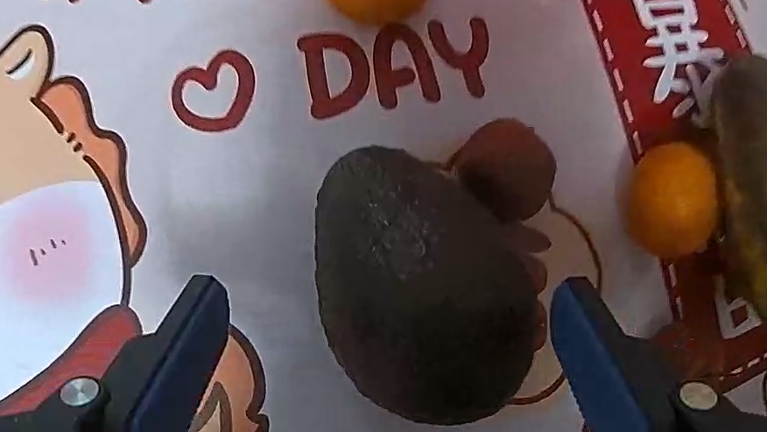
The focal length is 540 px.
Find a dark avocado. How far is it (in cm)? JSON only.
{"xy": [427, 309], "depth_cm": 11.9}
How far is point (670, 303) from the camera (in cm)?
18.0
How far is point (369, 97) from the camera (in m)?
0.19
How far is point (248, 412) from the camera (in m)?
0.15
